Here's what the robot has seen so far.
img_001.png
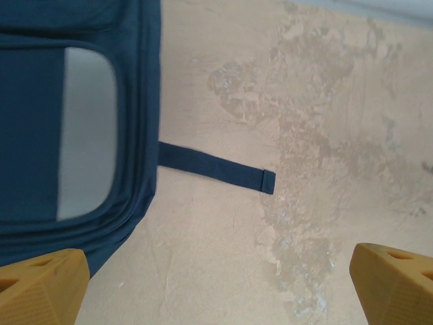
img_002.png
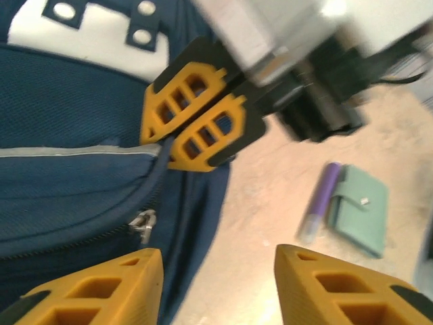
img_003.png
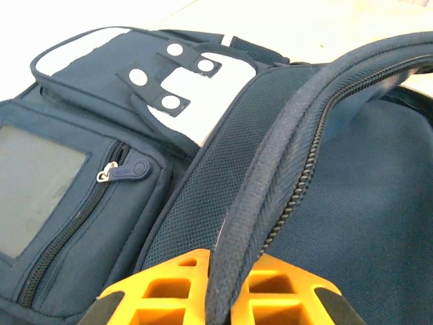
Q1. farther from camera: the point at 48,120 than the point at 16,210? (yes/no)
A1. Yes.

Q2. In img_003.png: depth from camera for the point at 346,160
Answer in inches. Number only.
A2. 7.1

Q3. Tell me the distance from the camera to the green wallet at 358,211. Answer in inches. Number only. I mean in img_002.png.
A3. 13.1

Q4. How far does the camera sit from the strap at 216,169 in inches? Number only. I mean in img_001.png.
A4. 10.8

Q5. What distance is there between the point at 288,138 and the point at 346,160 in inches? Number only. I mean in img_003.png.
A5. 5.2

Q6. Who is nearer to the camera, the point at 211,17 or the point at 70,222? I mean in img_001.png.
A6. point at 70,222

